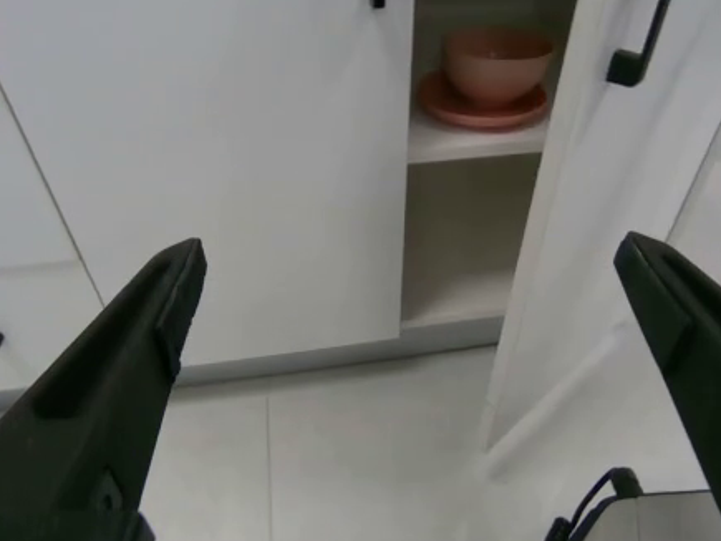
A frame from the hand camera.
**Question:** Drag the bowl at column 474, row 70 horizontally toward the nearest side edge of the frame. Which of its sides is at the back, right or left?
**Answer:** left

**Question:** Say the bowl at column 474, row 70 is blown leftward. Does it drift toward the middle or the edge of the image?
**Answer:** the middle

